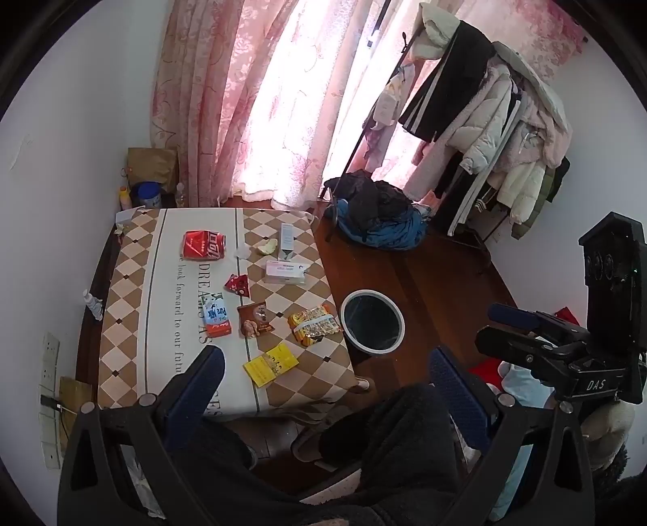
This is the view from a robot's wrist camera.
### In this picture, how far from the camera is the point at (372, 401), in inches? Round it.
36 in

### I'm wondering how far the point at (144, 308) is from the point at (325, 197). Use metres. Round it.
1.40 m

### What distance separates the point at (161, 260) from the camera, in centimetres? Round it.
53 cm

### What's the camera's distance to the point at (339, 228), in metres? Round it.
1.50 m

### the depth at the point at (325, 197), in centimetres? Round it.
164 cm

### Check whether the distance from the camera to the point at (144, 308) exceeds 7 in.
yep

